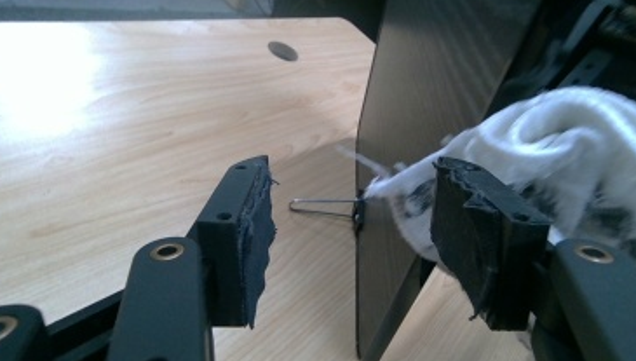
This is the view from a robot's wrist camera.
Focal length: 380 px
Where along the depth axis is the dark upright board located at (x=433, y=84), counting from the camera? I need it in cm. approx. 20.6 cm
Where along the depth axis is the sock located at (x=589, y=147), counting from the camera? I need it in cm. approx. 10.3 cm
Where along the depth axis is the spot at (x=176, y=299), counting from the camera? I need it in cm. approx. 5.8 cm
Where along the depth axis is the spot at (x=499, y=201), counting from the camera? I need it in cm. approx. 7.8 cm
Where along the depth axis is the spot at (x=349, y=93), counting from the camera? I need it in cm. approx. 57.2 cm
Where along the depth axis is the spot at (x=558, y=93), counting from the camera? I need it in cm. approx. 10.9 cm
